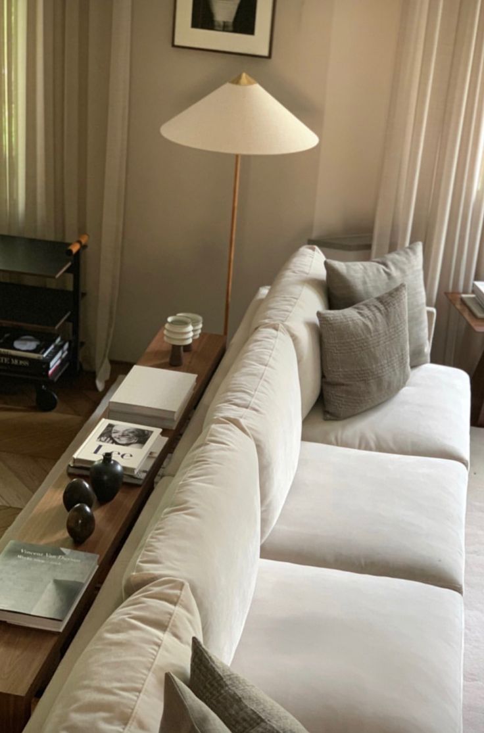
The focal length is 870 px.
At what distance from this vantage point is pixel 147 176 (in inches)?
153

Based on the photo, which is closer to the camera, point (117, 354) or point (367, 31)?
point (367, 31)

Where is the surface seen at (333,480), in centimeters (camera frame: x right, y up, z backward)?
(27, -34, -258)

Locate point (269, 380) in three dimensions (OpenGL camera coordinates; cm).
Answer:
(8, -4, -242)

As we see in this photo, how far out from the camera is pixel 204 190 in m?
3.90

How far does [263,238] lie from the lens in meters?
3.96

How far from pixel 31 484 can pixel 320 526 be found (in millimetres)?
1289

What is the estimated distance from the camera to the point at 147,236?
4.00 m

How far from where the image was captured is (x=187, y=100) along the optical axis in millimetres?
3744

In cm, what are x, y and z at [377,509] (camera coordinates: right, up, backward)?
(38, -40, -244)

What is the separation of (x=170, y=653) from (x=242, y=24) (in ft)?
9.39

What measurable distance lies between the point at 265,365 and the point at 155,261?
5.60 feet

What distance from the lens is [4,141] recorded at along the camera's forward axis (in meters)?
3.82

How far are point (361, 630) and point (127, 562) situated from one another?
1.80 ft

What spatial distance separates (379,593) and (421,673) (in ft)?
0.92

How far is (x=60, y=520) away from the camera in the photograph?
2.12m

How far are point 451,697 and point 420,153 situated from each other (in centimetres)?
247

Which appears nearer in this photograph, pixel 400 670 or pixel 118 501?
pixel 400 670

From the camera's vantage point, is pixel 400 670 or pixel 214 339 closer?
pixel 400 670

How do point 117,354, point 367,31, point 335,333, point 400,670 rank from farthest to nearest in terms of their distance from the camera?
point 117,354, point 367,31, point 335,333, point 400,670

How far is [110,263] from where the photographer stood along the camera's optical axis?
3.90 metres

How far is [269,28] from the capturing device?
3.58 meters

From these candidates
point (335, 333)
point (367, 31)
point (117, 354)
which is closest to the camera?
point (335, 333)
